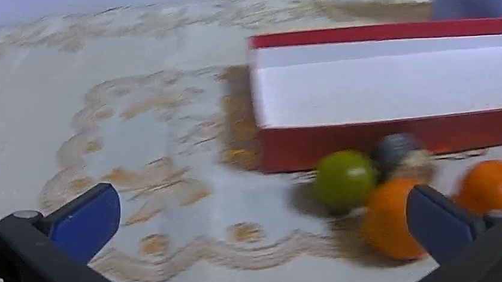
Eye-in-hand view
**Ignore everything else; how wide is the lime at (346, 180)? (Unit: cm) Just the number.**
3.8

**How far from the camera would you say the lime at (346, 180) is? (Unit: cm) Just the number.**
24.6

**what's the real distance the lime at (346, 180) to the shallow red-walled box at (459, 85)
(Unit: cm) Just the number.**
20.9

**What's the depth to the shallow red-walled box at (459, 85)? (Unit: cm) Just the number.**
39.4

